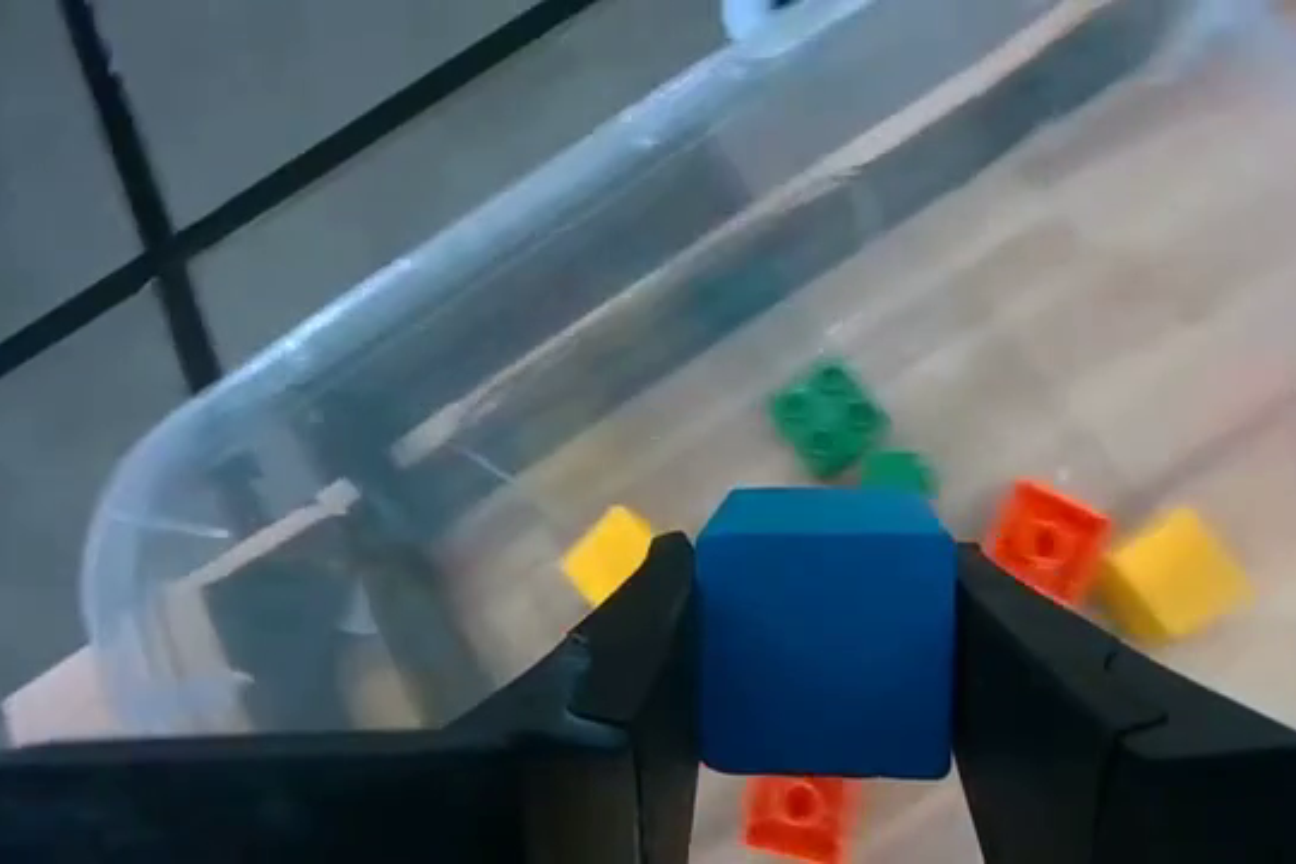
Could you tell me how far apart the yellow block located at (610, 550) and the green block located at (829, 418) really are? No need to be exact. Around 9 cm.
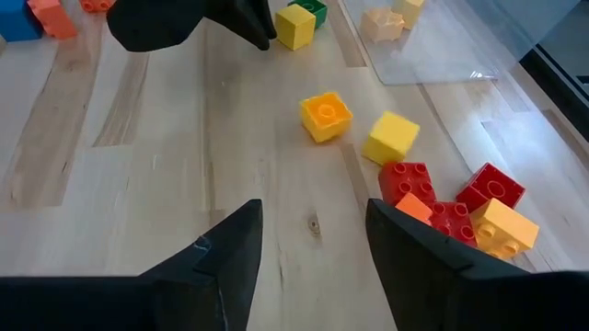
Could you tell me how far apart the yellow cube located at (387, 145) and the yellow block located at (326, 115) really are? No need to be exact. Around 5 cm.
